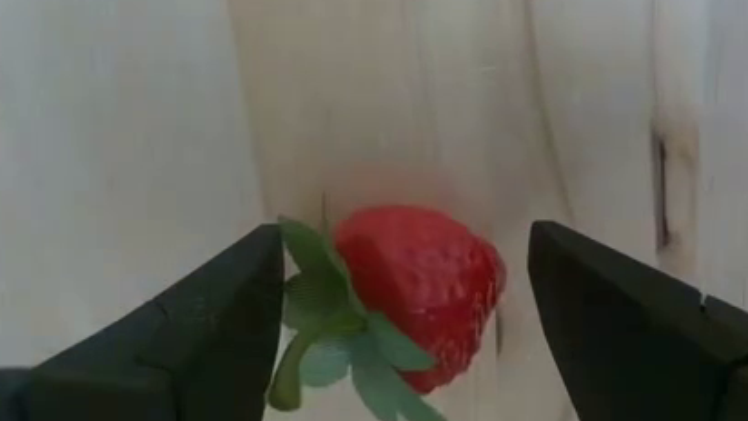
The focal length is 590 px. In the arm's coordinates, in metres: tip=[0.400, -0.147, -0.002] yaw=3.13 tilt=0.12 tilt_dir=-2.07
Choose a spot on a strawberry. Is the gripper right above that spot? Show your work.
Strawberry: pixel (416, 289)
Spot straight below the gripper: (408, 243)
Offset right in the image ~ 0.000 m
Offset up in the image ~ -0.006 m
Image right, in the arm's axes = (cos(yaw), sin(yaw)) = (cos(3.13), sin(3.13)) = (-1.000, 0.012)
Image up, in the arm's axes = (-sin(yaw), cos(yaw)) = (-0.012, -1.000)
Move = offset right * image right + offset up * image up = 0.000 * (-1.000, 0.012) + (-0.006) * (-0.012, -1.000) = (0.000, 0.006) m
New position = tip + move = (0.400, -0.147) + (0.000, 0.006) = (0.400, -0.141) m
Length of the move = sqrt(0.000**2 + 0.006**2) = 0.006 m
Lined up (within 0.02 m)? 0.006 < 0.02, so yes
